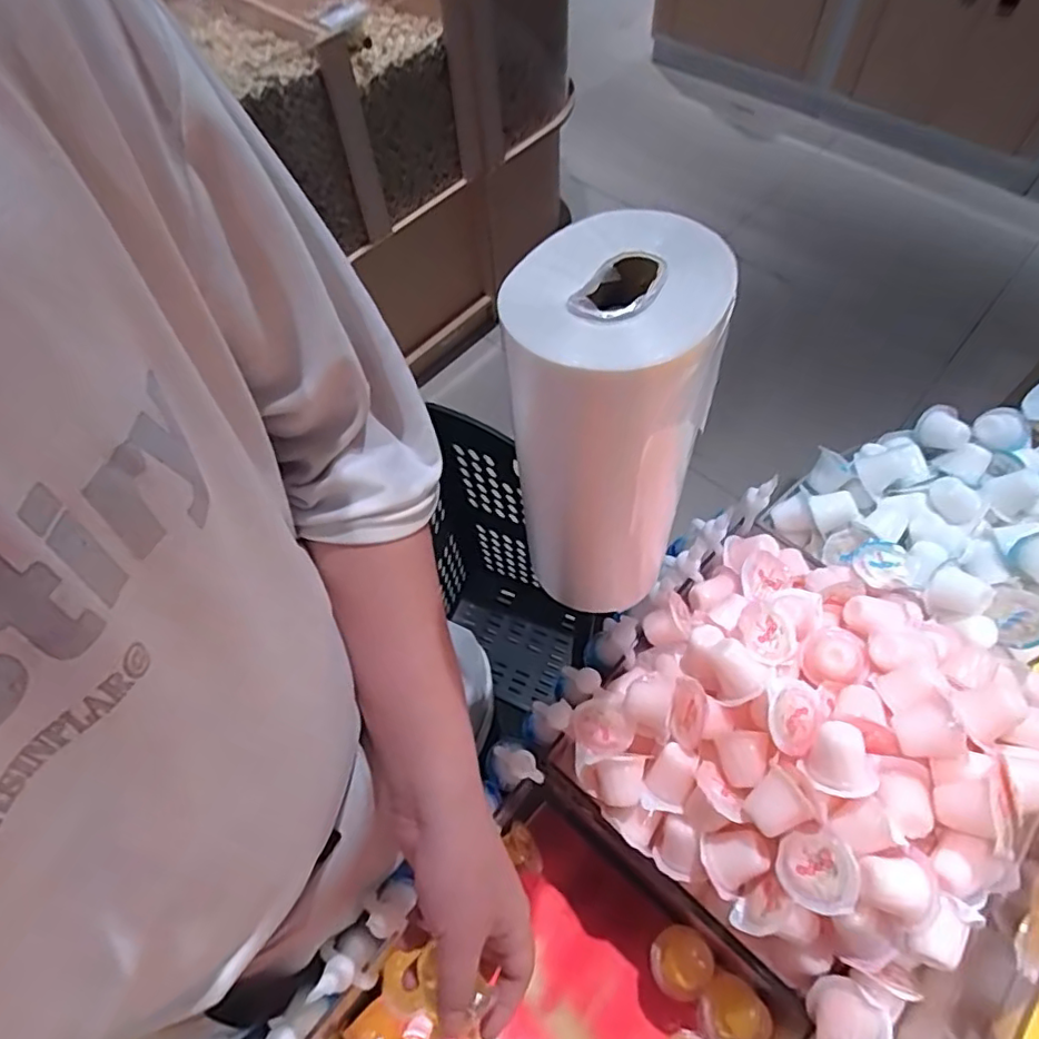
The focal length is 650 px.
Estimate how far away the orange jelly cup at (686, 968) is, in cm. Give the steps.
Opposite edges: (682, 925), (682, 1002)
True span ≈ 5.9 cm
Span in the image = 1002 - 925 = 77 px
Distance = focal length × true span / span in the image = 650 × 5.9 / 77 = 49.8 cm
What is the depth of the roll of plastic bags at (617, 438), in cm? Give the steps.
Opposite edges: (658, 210), (566, 607)
True span ≈ 24.4 cm
Span in the image = √((658 - 566)² + (607 - 210)²) = 408 px
Distance = focal length × true span / span in the image = 650 × 24.4 / 408 = 38.9 cm
